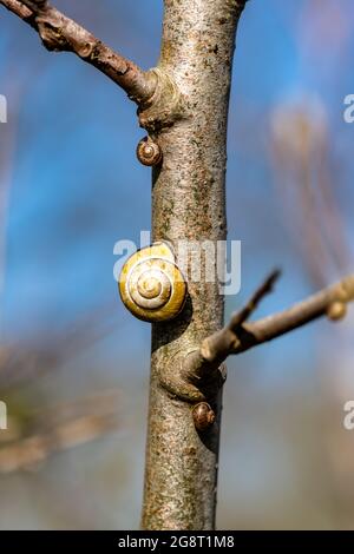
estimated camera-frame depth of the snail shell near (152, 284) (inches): 15
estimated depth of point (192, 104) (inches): 15
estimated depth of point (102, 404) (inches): 18
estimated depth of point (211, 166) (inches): 16
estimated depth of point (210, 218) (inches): 15
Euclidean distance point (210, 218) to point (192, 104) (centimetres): 3
